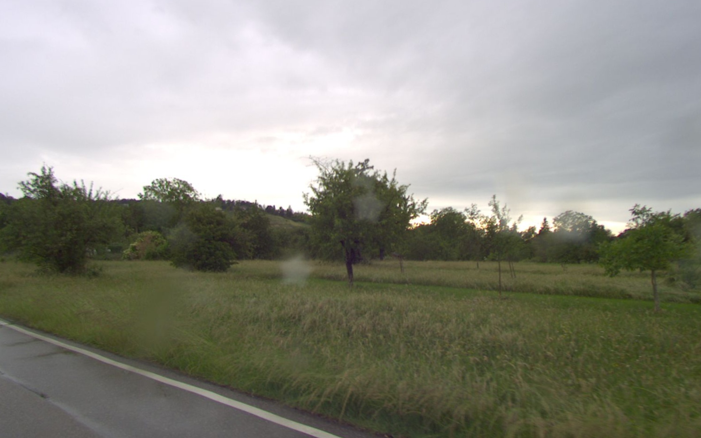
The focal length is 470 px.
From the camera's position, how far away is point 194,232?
29637 millimetres

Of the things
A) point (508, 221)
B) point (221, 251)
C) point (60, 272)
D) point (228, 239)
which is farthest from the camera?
point (228, 239)

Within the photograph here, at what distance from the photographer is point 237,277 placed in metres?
31.1

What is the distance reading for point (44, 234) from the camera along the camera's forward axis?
71.8 feet

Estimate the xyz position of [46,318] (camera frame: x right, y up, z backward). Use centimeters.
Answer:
(-616, -196, -925)

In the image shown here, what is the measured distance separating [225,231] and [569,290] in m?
20.7

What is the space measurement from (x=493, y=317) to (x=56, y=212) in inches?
847

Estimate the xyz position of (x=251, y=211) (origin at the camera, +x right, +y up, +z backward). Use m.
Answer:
(-14.42, 1.12, -67.81)

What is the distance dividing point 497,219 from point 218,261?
60.1 feet

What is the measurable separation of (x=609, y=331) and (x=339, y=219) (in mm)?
13260

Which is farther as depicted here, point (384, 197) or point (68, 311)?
point (384, 197)

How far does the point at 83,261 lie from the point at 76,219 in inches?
117

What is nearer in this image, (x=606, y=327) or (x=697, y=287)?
(x=606, y=327)

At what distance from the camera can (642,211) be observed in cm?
1508

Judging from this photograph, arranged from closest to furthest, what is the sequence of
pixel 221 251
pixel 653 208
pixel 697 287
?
1. pixel 653 208
2. pixel 697 287
3. pixel 221 251

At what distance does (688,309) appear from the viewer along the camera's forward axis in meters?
15.7

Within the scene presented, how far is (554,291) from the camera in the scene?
2081 cm

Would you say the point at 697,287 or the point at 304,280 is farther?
the point at 304,280

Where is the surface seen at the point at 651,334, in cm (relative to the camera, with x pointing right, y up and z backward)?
(500, -187, -779)

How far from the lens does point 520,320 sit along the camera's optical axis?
905 centimetres

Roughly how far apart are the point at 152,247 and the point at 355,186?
3560cm

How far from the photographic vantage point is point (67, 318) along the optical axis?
8754 mm

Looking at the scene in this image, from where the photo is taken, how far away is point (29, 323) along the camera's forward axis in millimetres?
9983
